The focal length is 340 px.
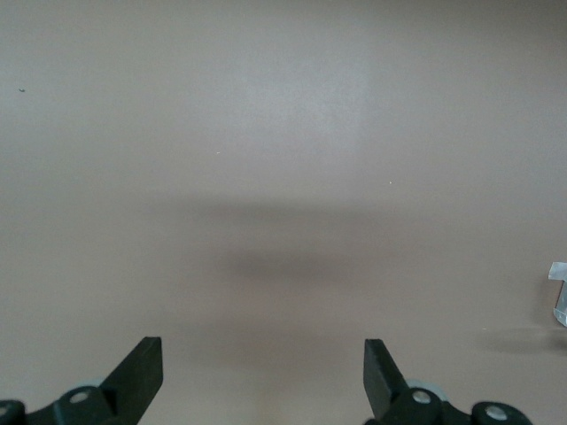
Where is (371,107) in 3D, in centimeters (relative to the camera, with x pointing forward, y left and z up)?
(51.9, -12.9, 16.5)

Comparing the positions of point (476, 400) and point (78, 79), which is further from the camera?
point (476, 400)

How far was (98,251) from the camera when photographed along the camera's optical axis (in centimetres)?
57.2

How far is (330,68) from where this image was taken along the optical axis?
0.509 meters

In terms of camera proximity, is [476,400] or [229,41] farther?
[476,400]

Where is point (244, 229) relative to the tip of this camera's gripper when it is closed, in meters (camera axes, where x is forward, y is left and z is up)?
(0.395, 0.057, 0.040)

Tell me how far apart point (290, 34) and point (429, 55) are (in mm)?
207

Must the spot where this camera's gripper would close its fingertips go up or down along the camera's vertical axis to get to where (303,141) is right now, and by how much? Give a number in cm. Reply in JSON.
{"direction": "up", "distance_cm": 17.8}

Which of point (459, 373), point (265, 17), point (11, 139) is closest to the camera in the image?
point (265, 17)

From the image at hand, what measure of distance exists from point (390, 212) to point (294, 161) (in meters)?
0.174

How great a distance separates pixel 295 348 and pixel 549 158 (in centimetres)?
51.3

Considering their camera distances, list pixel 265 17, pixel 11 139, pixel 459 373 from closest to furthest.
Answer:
pixel 265 17
pixel 11 139
pixel 459 373

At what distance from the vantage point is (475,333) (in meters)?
0.589

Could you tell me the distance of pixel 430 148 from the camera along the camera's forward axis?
529 mm

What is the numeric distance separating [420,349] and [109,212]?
57.6cm

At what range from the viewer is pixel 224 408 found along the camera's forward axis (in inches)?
24.70

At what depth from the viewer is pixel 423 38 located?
0.498 metres

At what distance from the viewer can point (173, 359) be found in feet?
1.998

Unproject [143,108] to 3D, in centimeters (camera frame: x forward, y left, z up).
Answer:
(52.5, 21.9, 16.6)

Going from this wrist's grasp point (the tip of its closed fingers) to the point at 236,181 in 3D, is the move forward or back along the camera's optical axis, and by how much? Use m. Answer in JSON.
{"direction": "forward", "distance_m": 0.381}

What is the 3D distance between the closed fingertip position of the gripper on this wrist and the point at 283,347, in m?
0.467

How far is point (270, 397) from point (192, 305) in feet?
0.727

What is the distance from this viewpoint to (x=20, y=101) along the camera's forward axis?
52.6 centimetres

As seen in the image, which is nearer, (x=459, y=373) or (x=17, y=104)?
(x=17, y=104)

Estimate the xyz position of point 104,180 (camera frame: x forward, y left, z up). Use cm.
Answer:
(54.8, 29.2, 5.8)

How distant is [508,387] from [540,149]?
41.8cm

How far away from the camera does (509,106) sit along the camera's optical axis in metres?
0.515
